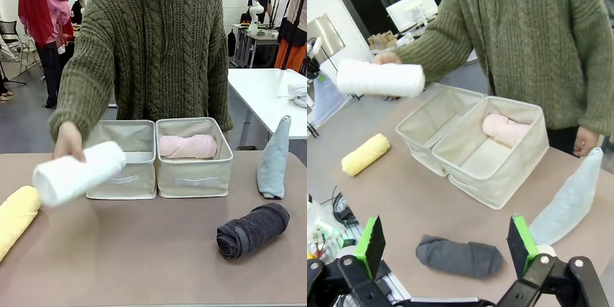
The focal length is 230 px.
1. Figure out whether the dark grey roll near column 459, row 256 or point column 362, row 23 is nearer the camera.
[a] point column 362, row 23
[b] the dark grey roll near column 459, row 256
[b]
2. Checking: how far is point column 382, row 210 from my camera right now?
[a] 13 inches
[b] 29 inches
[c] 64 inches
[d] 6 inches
[b]
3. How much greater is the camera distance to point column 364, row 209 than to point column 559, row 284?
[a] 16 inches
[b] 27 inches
[b]
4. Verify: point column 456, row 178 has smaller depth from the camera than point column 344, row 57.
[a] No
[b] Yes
[b]
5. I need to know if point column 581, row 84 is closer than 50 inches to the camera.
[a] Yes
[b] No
[a]
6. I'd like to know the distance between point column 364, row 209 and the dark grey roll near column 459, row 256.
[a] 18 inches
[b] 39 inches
[a]
